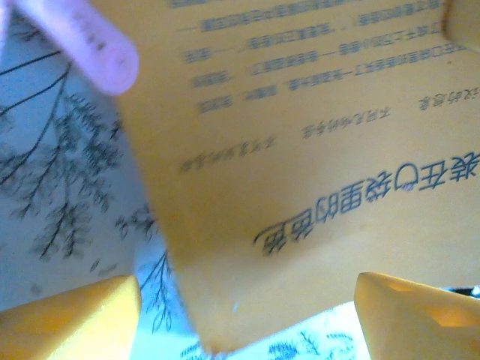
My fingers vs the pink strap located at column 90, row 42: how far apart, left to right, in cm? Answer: left: 4.2
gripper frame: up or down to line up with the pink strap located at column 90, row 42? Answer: up
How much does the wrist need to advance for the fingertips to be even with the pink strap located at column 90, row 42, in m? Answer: 0.016
